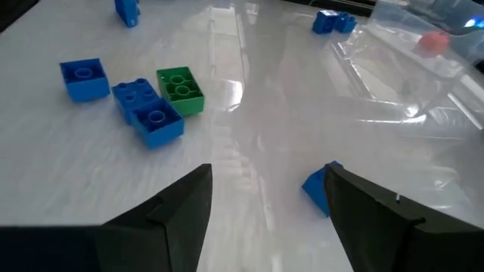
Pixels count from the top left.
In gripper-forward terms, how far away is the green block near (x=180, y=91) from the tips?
Approx. 132 mm.
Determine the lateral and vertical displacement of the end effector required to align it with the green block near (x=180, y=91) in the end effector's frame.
Left: 68 mm and up: 14 mm.
